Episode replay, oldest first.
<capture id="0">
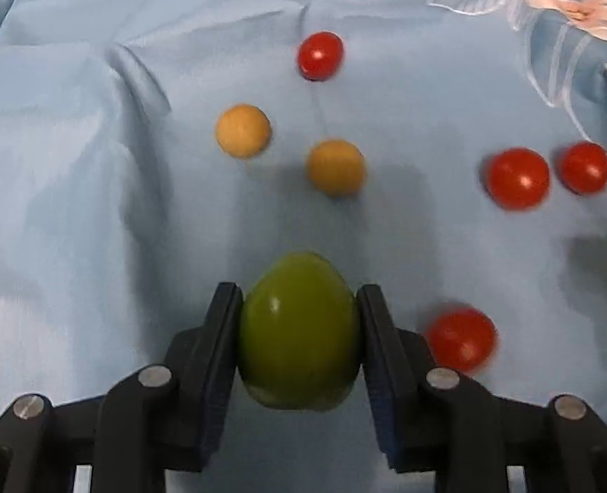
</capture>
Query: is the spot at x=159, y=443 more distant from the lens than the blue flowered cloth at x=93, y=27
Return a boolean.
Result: false
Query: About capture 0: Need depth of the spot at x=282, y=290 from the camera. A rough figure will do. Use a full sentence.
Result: Looking through the camera, the spot at x=282, y=290 is about 4 inches away.
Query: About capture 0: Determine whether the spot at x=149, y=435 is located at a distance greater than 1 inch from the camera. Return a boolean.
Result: true
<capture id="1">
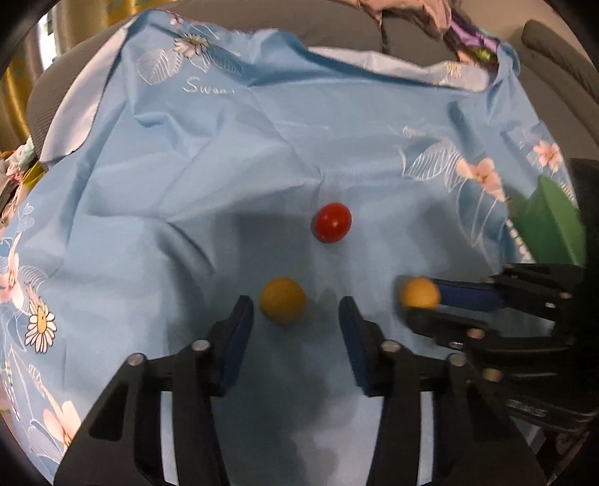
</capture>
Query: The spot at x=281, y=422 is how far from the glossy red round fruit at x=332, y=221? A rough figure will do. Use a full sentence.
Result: Measured point to point, the glossy red round fruit at x=332, y=221 and the spot at x=281, y=422 are 5 inches apart.
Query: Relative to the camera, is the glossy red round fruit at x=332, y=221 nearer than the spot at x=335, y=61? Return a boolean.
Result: true
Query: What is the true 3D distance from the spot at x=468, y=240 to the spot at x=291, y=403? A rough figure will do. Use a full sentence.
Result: Going straight from the spot at x=468, y=240 to the spot at x=291, y=403 covers 8 inches.
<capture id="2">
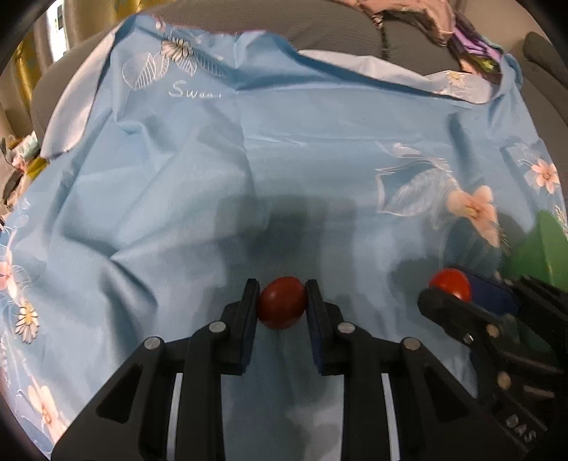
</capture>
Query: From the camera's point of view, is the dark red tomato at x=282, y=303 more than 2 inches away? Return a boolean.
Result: true
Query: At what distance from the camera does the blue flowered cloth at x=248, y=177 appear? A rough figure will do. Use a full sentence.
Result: The blue flowered cloth at x=248, y=177 has a depth from the camera of 6 inches.
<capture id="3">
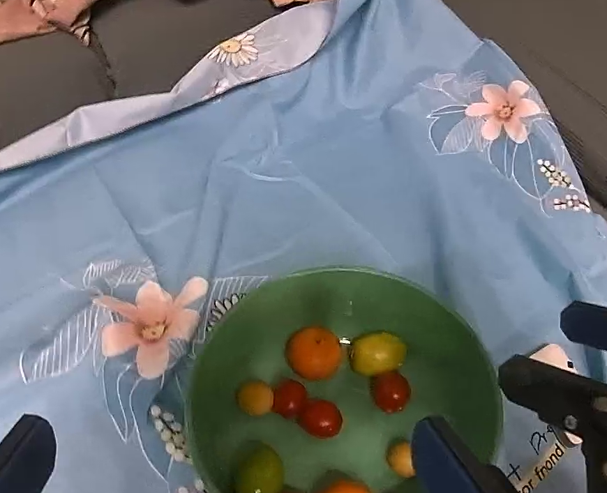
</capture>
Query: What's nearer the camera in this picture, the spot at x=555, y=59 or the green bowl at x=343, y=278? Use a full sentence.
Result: Depth-wise, of the spot at x=555, y=59 and the green bowl at x=343, y=278, the nearer is the green bowl at x=343, y=278.
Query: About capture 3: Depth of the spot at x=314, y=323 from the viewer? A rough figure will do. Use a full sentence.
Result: The distance between the lens and the spot at x=314, y=323 is 13 inches.
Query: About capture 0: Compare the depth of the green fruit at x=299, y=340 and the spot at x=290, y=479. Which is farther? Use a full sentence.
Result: Of the green fruit at x=299, y=340 and the spot at x=290, y=479, the one with the larger depth is the spot at x=290, y=479.
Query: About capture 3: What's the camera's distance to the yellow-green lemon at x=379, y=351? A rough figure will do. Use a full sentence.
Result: Relative to the camera, the yellow-green lemon at x=379, y=351 sits at a depth of 13 inches.
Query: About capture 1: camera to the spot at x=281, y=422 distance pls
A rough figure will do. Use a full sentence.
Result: The spot at x=281, y=422 lies at roughly 4 inches from the camera.
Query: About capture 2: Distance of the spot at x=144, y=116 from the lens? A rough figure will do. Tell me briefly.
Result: The spot at x=144, y=116 is at a depth of 8 inches.
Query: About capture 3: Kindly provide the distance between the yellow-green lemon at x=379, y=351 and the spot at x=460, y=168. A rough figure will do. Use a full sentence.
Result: A string stretched from the yellow-green lemon at x=379, y=351 to the spot at x=460, y=168 would measure 14 inches.
